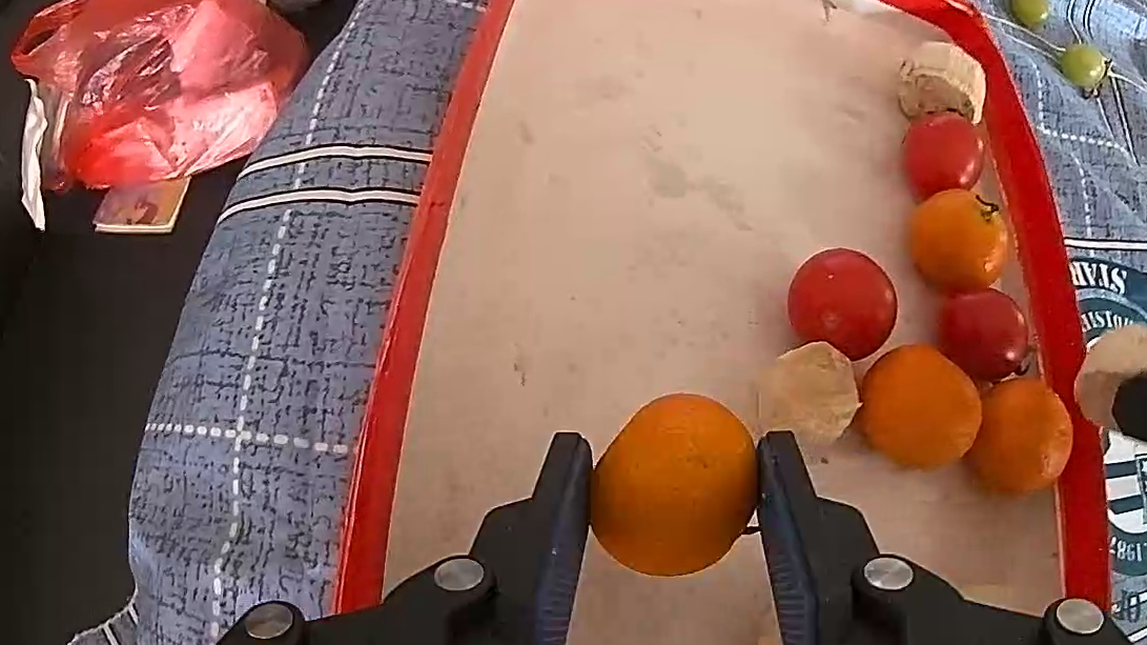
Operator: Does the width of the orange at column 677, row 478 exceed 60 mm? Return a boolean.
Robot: false
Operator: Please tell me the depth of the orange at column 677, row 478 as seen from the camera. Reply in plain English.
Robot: The estimated depth of the orange at column 677, row 478 from the camera is 11 cm.
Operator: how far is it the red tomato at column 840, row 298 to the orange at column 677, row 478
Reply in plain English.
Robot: The Euclidean distance from the red tomato at column 840, row 298 to the orange at column 677, row 478 measures 8 cm.
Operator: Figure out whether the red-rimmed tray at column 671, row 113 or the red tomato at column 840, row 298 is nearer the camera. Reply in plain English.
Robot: Between the red-rimmed tray at column 671, row 113 and the red tomato at column 840, row 298, the nearer to the camera turns out to be the red tomato.
